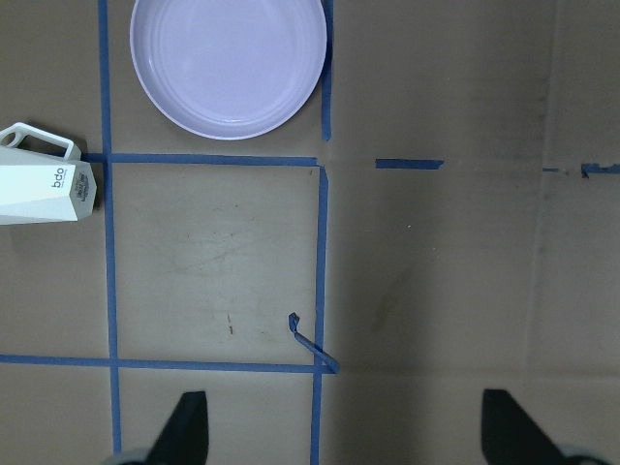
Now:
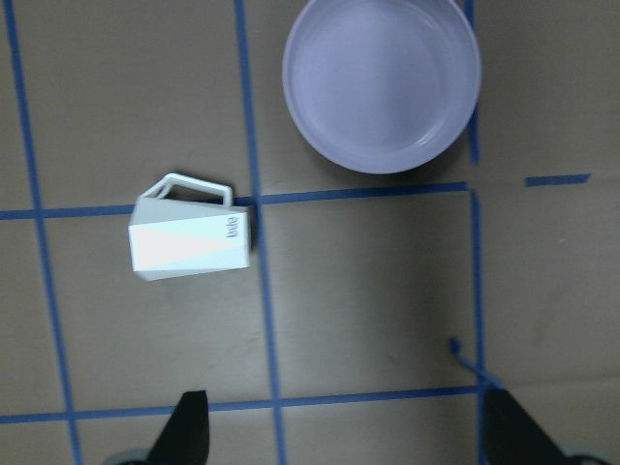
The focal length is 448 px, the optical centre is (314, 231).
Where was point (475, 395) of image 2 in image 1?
[311, 375]
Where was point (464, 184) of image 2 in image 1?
[314, 159]
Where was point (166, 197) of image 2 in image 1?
[16, 146]
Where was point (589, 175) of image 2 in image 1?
[442, 162]
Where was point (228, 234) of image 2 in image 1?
[54, 184]
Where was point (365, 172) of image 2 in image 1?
[214, 139]
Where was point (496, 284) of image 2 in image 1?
[340, 264]
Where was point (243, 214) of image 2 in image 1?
[74, 167]
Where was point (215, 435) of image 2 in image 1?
[52, 389]
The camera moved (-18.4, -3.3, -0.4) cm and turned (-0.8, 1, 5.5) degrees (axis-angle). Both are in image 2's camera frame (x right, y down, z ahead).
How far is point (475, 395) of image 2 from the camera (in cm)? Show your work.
Same point in image 1: (311, 375)
Lens distortion: small
With the camera's turn undone = (311, 375) rotated by (0.8, -1, -5.5) degrees = (317, 368)
Parallax in x = 317 - 475 = -158 px
Pixels from centre = 317 - 314 = 3 px
Depth = (focal length × move right - pixels from centre × move ahead) / parallax = (448 × (-18.4) - 3 × (-0.4)) / (-158) = (-8243.2 - (-1.2)) / (-158) = -8242 / (-158) = 52.2 cm
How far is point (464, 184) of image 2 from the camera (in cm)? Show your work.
Same point in image 1: (314, 159)
Lens distortion: small
With the camera's turn undone = (314, 159) rotated by (0.8, -1, -5.5) degrees = (299, 153)
Parallax in x = 299 - 464 = -165 px
Pixels from centre = 299 - 314 = -15 px
Depth = (focal length × move right - pixels from centre × move ahead) / parallax = (448 × (-18.4) - (-15) × (-0.4)) / (-165) = (-8243.2 - 6) / (-165) = -8249.2 / (-165) = 50.0 cm
